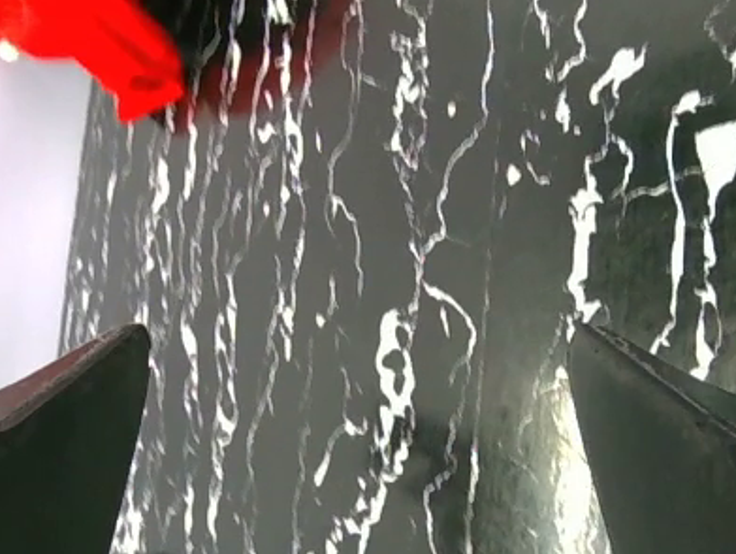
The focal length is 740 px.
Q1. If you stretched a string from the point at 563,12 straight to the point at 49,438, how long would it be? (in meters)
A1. Close to 0.232 meters.

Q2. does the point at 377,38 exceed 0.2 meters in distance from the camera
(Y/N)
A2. Y

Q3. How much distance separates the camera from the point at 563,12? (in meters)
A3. I'd say 0.265 meters.

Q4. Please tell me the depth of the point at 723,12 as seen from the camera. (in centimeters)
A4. That's 21.6 centimeters.

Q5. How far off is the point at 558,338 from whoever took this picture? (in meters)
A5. I'd say 0.254 meters.

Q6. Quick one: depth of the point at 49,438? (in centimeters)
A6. 10.4 centimeters, roughly.

